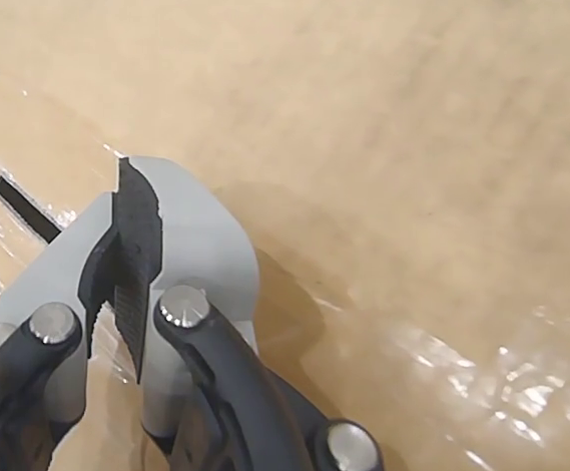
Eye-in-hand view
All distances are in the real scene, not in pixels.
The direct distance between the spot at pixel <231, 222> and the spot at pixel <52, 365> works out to 4.4 centimeters.
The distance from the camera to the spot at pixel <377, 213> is 11.0 centimeters.
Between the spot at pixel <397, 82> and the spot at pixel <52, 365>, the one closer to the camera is the spot at pixel <52, 365>.
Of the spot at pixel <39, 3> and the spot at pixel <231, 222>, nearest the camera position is the spot at pixel <231, 222>.
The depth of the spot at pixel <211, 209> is 10.0 centimeters.
